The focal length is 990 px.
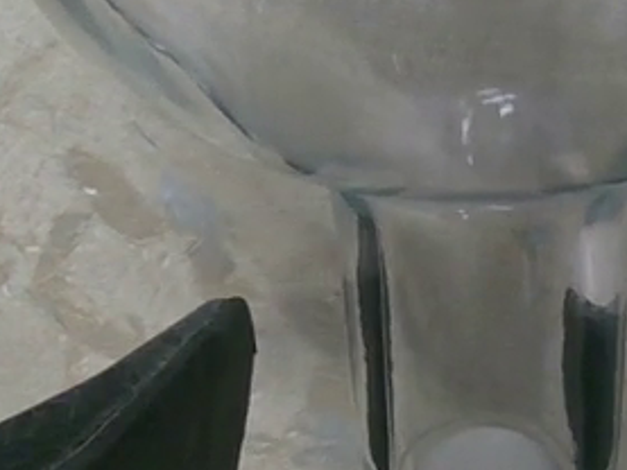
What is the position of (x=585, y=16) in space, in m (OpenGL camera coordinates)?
(0.038, 0.031, -0.133)

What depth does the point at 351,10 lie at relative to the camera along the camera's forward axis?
0.139m

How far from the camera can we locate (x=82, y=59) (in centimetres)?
15.7

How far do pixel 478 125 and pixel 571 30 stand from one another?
1.9 cm

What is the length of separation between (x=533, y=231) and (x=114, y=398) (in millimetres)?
65

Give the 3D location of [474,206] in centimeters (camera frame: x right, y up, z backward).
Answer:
(2.4, 0.4, -14.2)

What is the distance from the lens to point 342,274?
0.531 feet

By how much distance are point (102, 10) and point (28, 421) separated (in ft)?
0.229

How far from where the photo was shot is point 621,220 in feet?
0.483

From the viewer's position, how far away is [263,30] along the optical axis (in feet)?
0.470

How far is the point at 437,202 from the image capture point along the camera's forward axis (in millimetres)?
142

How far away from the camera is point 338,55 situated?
142 mm

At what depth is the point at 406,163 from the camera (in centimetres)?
14.3

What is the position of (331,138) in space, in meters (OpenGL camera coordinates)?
(0.003, 0.014, -0.146)

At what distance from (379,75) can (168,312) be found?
0.191 ft

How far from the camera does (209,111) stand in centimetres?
15.4
